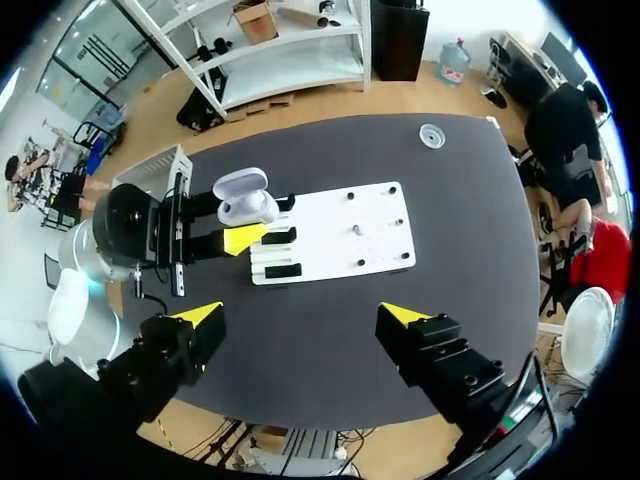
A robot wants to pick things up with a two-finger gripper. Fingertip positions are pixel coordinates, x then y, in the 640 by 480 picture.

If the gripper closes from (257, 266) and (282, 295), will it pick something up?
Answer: No

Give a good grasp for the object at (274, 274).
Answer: [[285, 260], [287, 283]]

